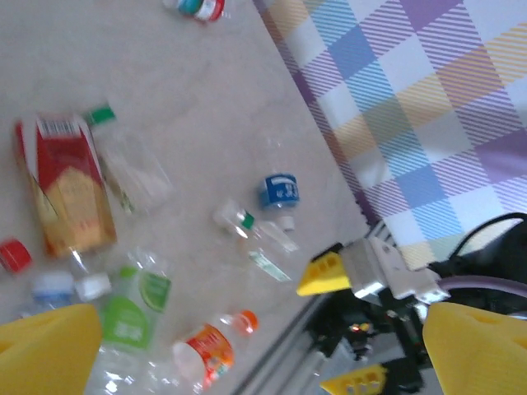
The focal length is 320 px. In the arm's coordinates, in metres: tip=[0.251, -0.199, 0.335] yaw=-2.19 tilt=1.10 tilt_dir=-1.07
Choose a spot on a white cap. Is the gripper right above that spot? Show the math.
White cap: at (94, 285)
Spot straight below the gripper: (49, 353)
Error right in the image: about 0.016 m
Error up in the image: about 0.058 m
Image right, in the arm's axes = (cos(yaw), sin(yaw)) = (cos(-2.19), sin(-2.19)) = (-0.580, -0.814)
Image up, in the arm's axes = (-sin(yaw), cos(yaw)) = (0.814, -0.580)
Move = error right * image right + error up * image up = 0.016 * (-0.580, -0.814) + 0.058 * (0.814, -0.580) = (0.038, -0.047) m
Target = tip + move = (0.251, -0.199) + (0.038, -0.047) = (0.289, -0.246) m
Distance to move = sqrt(0.038^2 + (-0.047)^2) = 0.060 m
Lined up (within 0.02 m)? 0.060 >= 0.02, so no
